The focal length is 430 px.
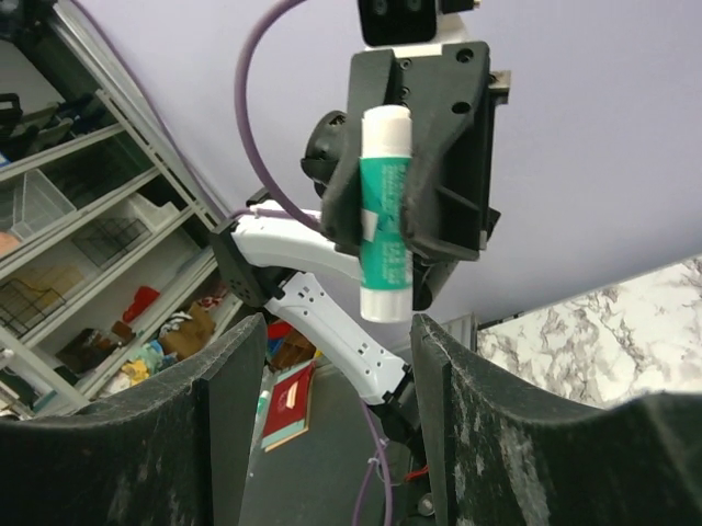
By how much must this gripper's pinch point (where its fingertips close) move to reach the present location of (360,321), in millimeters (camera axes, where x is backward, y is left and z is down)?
(-778, -18, 100)

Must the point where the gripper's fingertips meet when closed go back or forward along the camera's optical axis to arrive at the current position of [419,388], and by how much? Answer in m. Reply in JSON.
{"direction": "back", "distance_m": 0.026}

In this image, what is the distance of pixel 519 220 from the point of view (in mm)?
716

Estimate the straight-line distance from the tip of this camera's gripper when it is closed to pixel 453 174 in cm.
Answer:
9.3

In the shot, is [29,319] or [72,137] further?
[72,137]

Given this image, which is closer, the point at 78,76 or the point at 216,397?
the point at 216,397

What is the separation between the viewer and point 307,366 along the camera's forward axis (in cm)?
103.5

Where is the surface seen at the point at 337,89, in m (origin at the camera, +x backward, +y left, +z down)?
(-0.659, 0.026, -0.272)

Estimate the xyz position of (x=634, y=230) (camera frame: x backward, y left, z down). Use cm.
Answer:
(-67.2, -44.2, -5.6)

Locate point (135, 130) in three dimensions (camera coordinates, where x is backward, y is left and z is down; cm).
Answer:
(-250.8, 128.8, -79.6)

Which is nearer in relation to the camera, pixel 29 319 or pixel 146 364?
pixel 29 319

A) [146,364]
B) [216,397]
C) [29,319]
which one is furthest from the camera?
[146,364]

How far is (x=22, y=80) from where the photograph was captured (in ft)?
7.577

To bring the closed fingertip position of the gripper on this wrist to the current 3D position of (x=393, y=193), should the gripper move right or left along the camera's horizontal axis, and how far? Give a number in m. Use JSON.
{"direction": "right", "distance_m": 0.019}

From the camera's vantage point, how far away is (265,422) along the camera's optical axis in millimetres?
967

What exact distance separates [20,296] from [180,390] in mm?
2240

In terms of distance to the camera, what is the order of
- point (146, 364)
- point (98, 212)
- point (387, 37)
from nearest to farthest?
point (387, 37)
point (146, 364)
point (98, 212)

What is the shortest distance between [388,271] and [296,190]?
0.647 m

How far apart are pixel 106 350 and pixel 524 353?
1977 millimetres

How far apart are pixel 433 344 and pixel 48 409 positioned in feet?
7.600

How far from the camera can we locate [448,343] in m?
0.111

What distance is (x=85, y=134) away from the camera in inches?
95.37

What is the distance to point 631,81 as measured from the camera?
571 millimetres

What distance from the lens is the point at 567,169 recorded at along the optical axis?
65.0 centimetres

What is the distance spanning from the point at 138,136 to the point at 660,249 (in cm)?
265.2

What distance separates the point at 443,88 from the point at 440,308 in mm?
707

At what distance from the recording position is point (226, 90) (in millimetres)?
710
